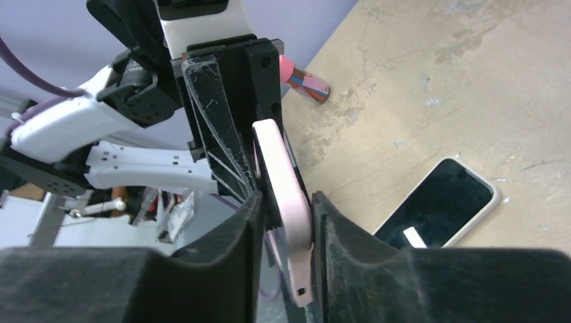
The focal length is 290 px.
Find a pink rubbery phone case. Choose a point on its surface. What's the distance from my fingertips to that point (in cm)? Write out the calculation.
Where the fingertips would meet: pixel (287, 196), depth ≈ 15.0 cm
Pink rubbery phone case: pixel (290, 198), depth ≈ 13.1 cm
Forward = object depth − fingertip depth = 13.1 − 15.0 = -1.9 cm
Right of the fingertips ≈ 0.1 cm
Down from the fingertips ≈ -0.1 cm
Straight-line distance = √(forward² + right² + down²) = √((-1.9)² + 0.1² + (-0.1)²) = 1.9 cm
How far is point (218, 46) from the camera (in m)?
0.191
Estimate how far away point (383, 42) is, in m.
0.492
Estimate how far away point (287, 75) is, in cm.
51.1
